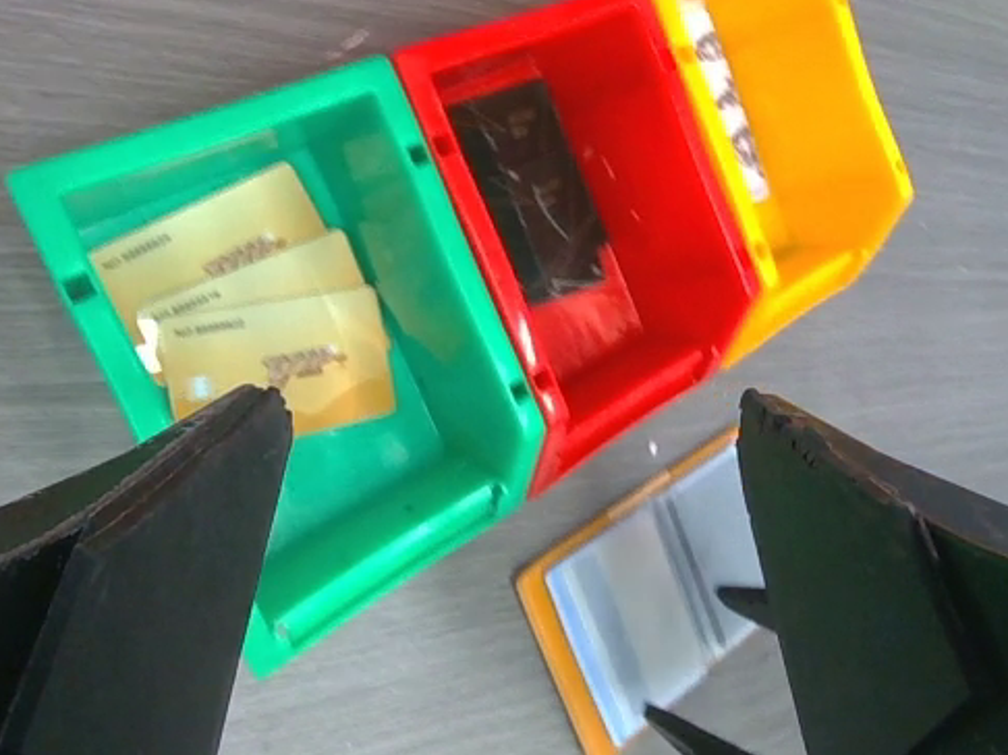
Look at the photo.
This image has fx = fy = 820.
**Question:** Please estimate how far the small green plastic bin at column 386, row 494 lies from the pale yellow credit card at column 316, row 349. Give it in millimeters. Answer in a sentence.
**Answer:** Going straight from the small green plastic bin at column 386, row 494 to the pale yellow credit card at column 316, row 349 covers 67 mm.

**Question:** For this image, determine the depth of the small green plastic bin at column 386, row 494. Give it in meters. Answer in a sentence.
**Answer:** The distance between the lens and the small green plastic bin at column 386, row 494 is 0.34 m.

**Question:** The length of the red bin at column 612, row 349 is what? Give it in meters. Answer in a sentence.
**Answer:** The true length of the red bin at column 612, row 349, not its pixel size, is 0.18 m.

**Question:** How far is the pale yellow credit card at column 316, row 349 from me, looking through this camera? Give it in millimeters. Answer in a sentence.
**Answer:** From the lens, the pale yellow credit card at column 316, row 349 is about 324 mm away.

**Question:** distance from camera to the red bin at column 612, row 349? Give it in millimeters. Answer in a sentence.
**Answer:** The camera is separated from the red bin at column 612, row 349 by 399 mm.

